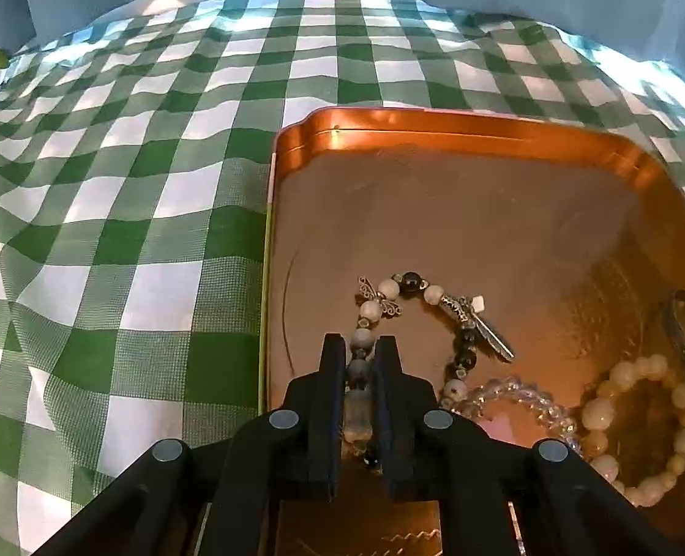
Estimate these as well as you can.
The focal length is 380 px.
### Is pixel [400, 43] more distant from the camera than 20 cm?
[A] Yes
[B] No
[A]

### Please compare pixel [213, 419] and the copper tray at [477, 200] and say which is nearer to the camera.
[A] pixel [213, 419]
[B] the copper tray at [477, 200]
[A]

### Depth-wise, how much farther is pixel [386, 73] than pixel [371, 474]?
[A] 11.9 cm
[B] 4.9 cm
[C] 7.6 cm
[D] 18.5 cm
[A]

### Camera distance of pixel [663, 325]?
[A] 9.6 cm
[B] 13.8 cm
[B]

### What's the z-distance of pixel [474, 16] from the camera?
[A] 28.5 cm
[B] 8.3 cm
[C] 12.6 cm
[D] 18.9 cm
[A]

### distance camera pixel [299, 137]
[A] 17.8 cm
[B] 9.0 cm
[A]

### Please compute the straight-line distance between pixel [400, 43] and the copper tray at [477, 200].
[A] 17.5 cm
[B] 8.4 cm
[C] 4.1 cm
[A]

